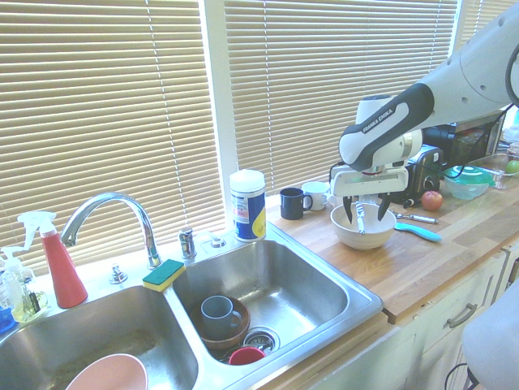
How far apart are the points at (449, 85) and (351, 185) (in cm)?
39.1
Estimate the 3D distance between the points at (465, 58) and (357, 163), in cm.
26.1
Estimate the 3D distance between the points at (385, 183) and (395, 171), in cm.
3.9
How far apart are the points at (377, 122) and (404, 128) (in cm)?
5.7
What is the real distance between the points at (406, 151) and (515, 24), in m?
0.307
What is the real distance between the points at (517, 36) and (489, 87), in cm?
6.8
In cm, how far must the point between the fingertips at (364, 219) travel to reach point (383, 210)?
5.8
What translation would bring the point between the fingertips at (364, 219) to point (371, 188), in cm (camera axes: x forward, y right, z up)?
-7.0, -0.4, 8.6
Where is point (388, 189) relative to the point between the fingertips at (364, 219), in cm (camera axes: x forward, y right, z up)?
-6.8, 4.2, 8.4
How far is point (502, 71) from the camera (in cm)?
40.8
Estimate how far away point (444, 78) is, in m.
0.475
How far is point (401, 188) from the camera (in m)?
0.843
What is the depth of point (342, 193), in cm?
84.6
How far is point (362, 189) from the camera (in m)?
0.841
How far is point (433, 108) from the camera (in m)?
0.491
